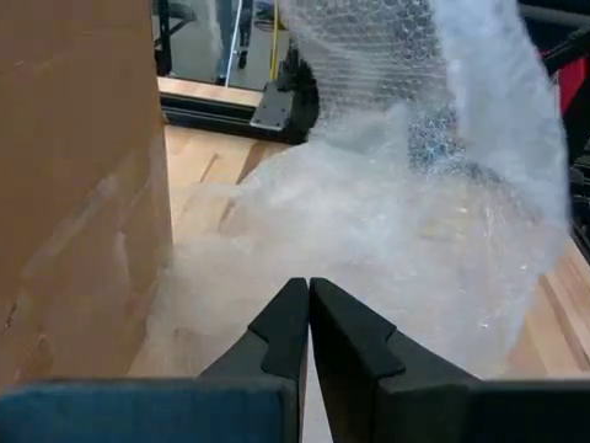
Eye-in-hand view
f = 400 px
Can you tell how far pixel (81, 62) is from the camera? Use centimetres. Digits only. 16.8
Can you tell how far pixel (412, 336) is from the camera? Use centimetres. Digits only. 37.0
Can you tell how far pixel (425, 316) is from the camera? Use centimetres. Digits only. 39.0
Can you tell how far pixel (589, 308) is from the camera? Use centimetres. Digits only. 43.6
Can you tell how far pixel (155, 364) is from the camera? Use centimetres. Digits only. 31.1
